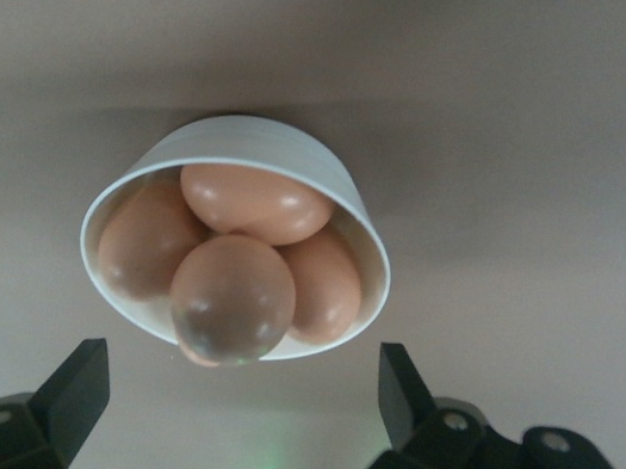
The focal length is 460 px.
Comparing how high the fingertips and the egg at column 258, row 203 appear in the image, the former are lower.
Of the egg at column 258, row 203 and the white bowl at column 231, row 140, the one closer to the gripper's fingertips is the egg.
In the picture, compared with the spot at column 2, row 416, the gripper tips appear higher.
